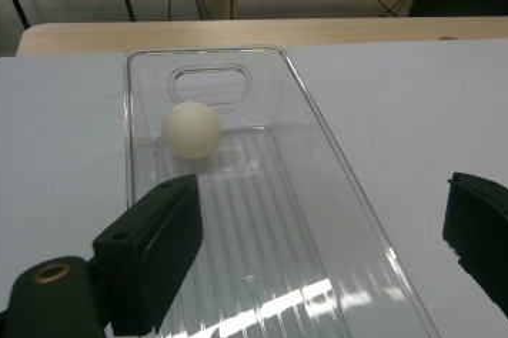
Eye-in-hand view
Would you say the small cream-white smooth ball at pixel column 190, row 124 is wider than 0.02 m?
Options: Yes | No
Yes
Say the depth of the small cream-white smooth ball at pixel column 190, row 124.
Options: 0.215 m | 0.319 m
0.215 m
